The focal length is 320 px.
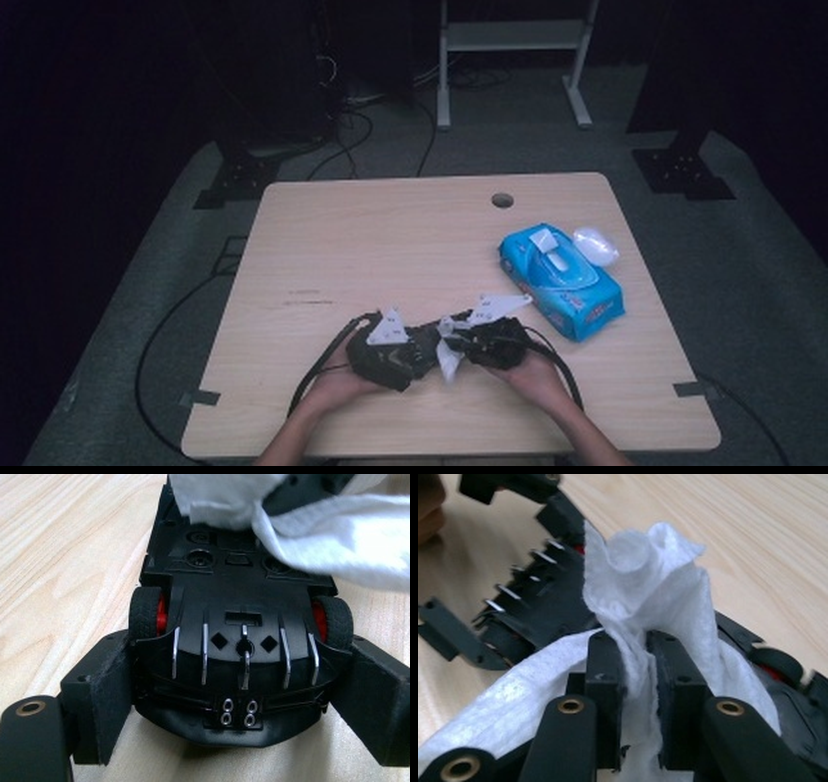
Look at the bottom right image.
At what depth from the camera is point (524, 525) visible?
214 millimetres

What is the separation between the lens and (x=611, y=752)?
0.239ft

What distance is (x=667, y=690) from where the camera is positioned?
2.88 inches

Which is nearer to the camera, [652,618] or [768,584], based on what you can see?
[652,618]

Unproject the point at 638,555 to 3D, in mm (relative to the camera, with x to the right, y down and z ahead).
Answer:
(4, -22, 97)

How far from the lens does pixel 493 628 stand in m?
0.12

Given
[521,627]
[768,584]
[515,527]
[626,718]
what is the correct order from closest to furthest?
[626,718], [521,627], [768,584], [515,527]

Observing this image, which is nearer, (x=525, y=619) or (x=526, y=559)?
(x=525, y=619)

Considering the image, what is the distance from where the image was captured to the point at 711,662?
0.326ft

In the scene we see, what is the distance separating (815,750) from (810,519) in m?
0.18

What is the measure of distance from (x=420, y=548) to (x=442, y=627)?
11.9 centimetres

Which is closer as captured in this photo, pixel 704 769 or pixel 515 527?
pixel 704 769

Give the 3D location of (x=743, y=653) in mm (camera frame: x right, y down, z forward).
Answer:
(41, 9, 113)

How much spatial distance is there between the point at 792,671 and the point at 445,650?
0.412ft

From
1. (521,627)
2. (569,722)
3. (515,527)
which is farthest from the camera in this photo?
(515,527)

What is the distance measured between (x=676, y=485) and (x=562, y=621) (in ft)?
0.59

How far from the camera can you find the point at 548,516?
153mm

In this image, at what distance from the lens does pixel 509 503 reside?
228 mm

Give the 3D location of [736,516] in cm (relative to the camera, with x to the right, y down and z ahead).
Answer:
(7.6, -7.6, 22.2)

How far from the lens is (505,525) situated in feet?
0.70

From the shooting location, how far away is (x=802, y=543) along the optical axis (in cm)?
20.7

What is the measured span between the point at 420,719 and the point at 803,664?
181 millimetres

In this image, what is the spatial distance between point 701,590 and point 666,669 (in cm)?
3.3
